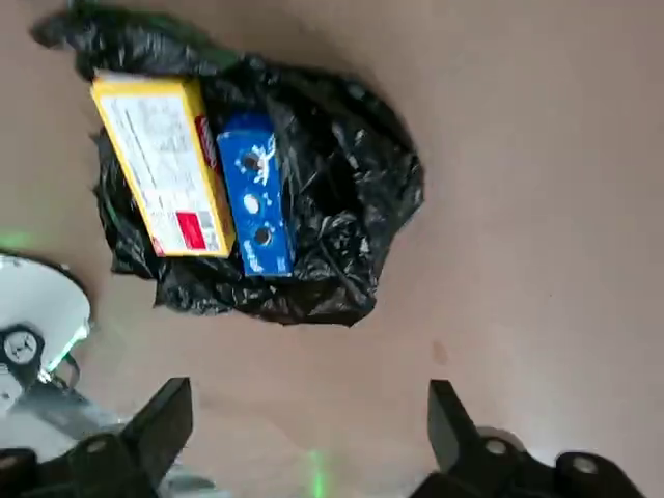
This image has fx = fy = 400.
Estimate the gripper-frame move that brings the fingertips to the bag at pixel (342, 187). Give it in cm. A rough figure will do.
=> right 1 centimetre / up 8 centimetres / forward 21 centimetres
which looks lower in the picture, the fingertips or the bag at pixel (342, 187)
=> the fingertips
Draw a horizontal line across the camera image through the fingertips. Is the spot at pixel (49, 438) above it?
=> no
